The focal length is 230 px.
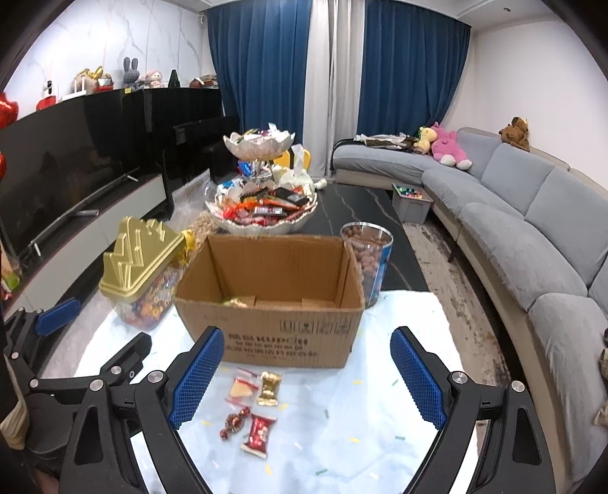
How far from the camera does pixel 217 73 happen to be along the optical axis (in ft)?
6.250

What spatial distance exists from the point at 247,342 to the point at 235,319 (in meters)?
0.049

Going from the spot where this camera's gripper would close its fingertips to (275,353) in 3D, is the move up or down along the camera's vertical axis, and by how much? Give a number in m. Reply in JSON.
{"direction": "down", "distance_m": 0.091}

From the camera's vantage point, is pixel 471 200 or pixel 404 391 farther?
pixel 471 200

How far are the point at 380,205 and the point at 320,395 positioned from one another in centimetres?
74.8

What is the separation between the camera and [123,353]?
0.338 ft

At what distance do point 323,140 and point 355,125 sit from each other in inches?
16.06

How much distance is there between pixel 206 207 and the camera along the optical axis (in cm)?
61.0

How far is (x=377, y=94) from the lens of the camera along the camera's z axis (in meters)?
1.960

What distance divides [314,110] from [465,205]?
1.832 metres

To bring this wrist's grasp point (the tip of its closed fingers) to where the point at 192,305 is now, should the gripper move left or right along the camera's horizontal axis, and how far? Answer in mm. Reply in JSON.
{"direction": "left", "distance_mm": 137}

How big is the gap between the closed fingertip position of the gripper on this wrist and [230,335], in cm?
19.4

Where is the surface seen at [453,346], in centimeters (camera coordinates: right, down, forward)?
(27.7, 16.1, 36.3)

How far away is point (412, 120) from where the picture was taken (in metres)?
2.077

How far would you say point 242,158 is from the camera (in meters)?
0.559

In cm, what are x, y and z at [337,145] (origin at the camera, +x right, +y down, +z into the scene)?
(28.6, -110.6, 202.9)

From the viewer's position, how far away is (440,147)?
181.5 cm

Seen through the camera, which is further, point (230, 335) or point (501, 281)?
point (501, 281)

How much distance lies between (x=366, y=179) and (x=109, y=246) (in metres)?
1.909

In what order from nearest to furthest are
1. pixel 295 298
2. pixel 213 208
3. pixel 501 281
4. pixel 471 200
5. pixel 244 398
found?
1. pixel 244 398
2. pixel 295 298
3. pixel 213 208
4. pixel 501 281
5. pixel 471 200

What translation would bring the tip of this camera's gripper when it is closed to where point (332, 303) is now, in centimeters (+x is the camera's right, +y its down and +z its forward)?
(4.6, 4.3, 31.3)

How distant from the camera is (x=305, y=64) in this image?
1.798m

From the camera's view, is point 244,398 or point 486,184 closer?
point 244,398

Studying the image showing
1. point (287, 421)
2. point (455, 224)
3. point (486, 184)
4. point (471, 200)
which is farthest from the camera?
point (486, 184)

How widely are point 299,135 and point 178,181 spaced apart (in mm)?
1342

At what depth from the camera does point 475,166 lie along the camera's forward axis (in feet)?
5.230

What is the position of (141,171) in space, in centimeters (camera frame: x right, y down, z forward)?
(-129.4, -70.1, 139.9)
